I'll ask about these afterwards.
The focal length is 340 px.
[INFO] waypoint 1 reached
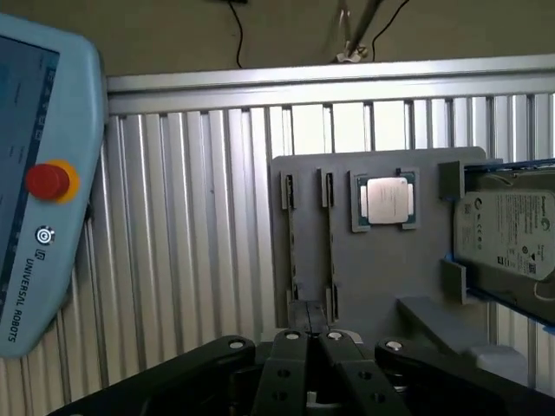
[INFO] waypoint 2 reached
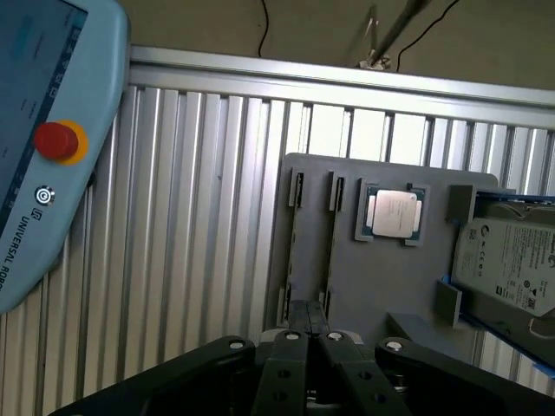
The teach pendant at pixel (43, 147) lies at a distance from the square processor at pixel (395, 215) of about 300 millimeters.
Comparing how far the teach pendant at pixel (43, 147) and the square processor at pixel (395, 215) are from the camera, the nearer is the teach pendant.
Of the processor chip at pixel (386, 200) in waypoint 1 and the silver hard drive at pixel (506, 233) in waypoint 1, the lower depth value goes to the silver hard drive.
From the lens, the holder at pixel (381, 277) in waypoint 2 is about 328 millimeters away.
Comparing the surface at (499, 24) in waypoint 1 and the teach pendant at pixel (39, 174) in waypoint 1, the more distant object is the surface at (499, 24) in waypoint 1.
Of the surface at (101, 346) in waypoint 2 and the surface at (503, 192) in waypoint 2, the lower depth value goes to the surface at (503, 192) in waypoint 2.
